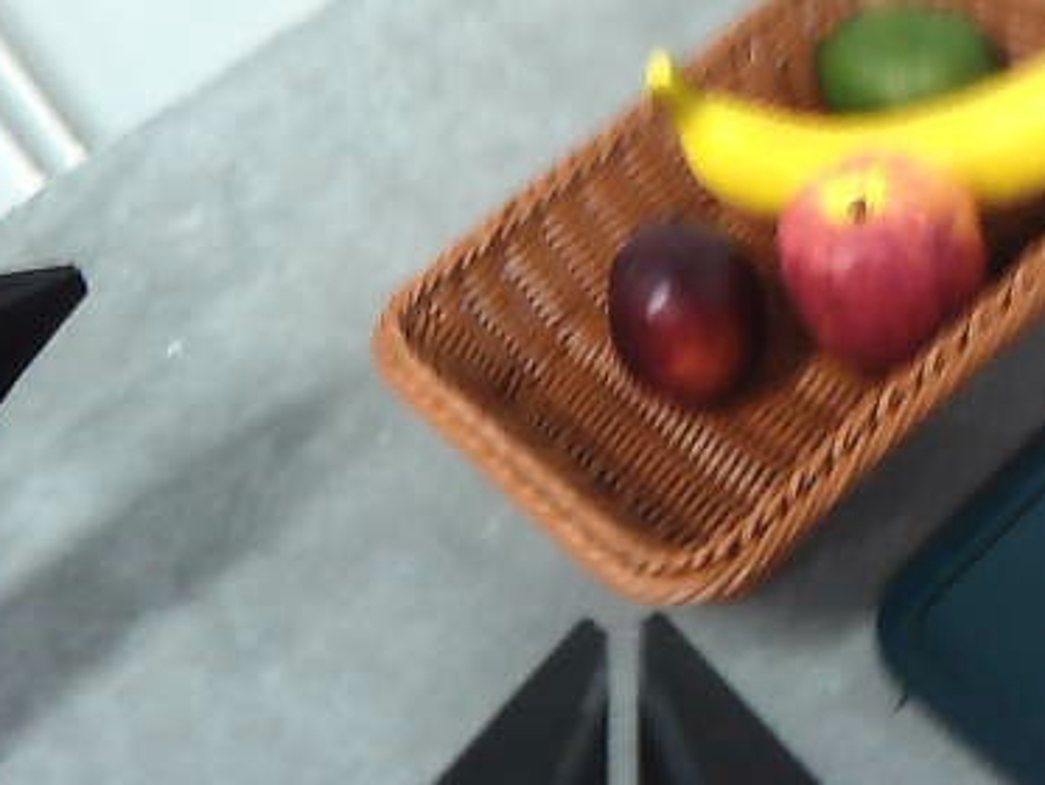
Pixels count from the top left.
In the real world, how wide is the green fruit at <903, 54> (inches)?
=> Looks like 3 in.
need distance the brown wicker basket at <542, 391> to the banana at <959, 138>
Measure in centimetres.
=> Close to 18 cm.
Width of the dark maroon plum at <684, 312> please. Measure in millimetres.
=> 53 mm or so.
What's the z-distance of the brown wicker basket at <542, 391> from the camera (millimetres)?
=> The depth is 502 mm.
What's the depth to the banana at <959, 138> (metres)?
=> The camera is 0.45 m from the banana at <959, 138>.
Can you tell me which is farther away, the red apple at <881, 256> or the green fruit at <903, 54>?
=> The green fruit is further.
